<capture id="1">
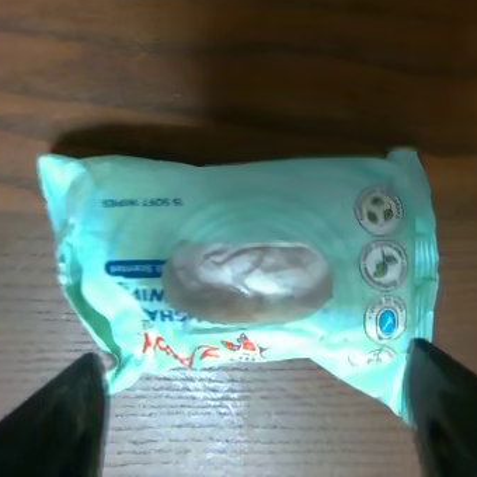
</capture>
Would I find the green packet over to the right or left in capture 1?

right

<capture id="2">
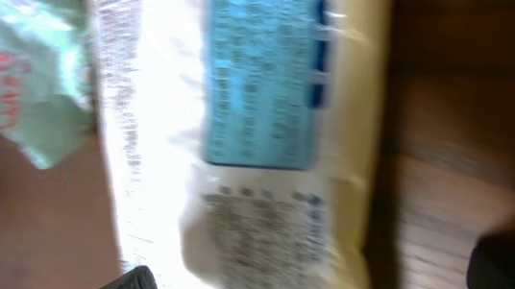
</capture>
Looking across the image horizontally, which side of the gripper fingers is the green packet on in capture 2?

left

